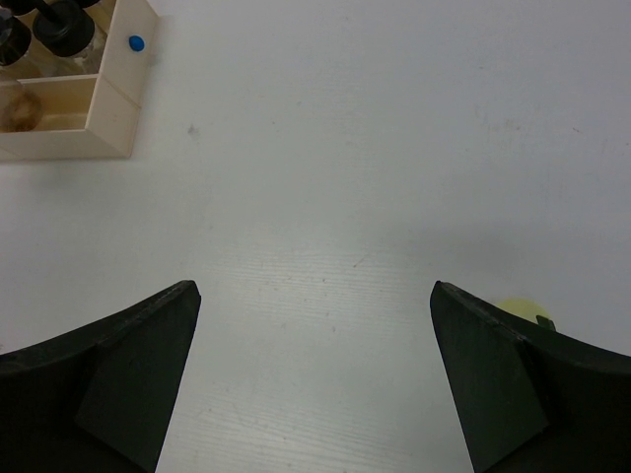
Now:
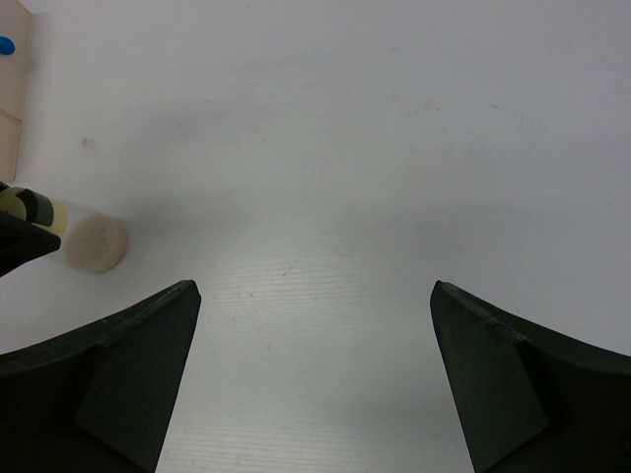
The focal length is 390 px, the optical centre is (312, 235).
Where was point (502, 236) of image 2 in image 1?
[570, 257]
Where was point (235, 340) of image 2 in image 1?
[304, 319]
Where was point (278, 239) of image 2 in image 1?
[352, 234]
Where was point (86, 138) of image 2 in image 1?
[192, 127]
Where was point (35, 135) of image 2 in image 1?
[150, 120]
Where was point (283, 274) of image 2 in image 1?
[354, 266]
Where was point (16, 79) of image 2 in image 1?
[140, 72]
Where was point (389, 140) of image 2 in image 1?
[468, 154]
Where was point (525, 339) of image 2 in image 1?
on the gripper
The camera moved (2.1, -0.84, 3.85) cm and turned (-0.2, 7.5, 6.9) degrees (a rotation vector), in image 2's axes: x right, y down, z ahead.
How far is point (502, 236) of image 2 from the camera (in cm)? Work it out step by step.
Same point in image 1: (570, 257)
Lens distortion: small
Corrected for the turn = (570, 257) rotated by (0.2, -7.5, -6.9) degrees = (503, 228)
Parallax in y = 228 − 236 = -8 px, too small to triangulate
Estimated depth ≈ 35.0 cm
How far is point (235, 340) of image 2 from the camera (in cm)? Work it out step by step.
Same point in image 1: (304, 319)
Lens distortion: small
Corrected for the turn = (304, 319) rotated by (0.2, -7.5, -6.9) degrees = (263, 322)
Parallax in x = 263 − 235 = 28 px
Pixels from centre = 263 − 312 = -49 px
Depth = (focal length × move right − pixels from centre × move ahead) / parallax = (390 × 2.1 − (-49) × 3.85) / 28 = (819 − (-188.65)) / 28 = 1007.65 / 28 = 36.0 cm
